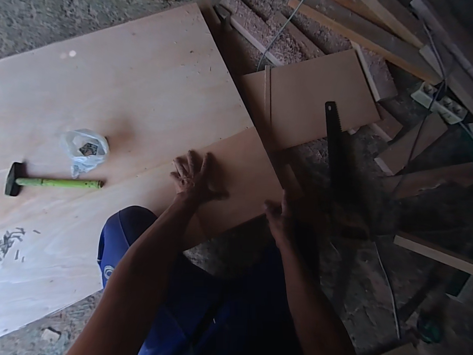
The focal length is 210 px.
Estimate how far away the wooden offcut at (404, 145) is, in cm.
75.4
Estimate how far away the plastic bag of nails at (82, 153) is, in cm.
56.1
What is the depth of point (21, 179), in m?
0.57
